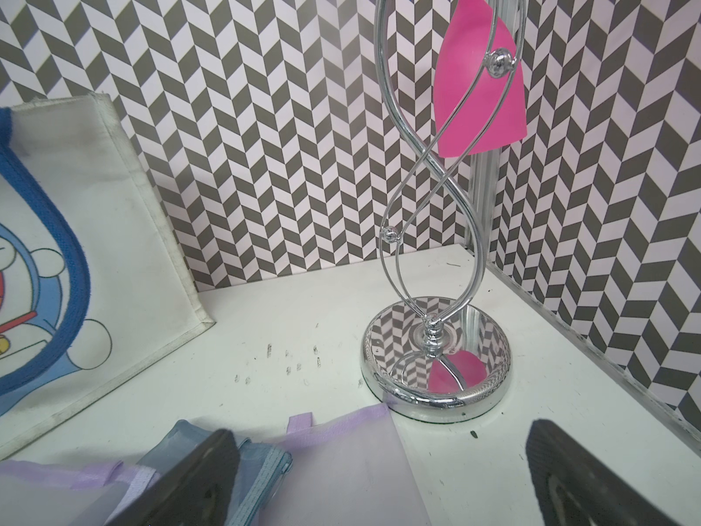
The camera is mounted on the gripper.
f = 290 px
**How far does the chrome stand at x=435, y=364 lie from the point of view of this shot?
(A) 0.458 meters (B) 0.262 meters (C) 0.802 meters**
B

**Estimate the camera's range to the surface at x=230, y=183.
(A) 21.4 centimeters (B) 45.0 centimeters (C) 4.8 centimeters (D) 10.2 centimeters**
B

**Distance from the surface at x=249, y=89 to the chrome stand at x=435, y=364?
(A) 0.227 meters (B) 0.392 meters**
B

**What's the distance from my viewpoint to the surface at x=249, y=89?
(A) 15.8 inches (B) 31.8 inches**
A

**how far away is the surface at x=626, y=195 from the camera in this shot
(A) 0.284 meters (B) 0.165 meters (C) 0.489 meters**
A

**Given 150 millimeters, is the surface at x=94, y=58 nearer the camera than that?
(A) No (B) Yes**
A

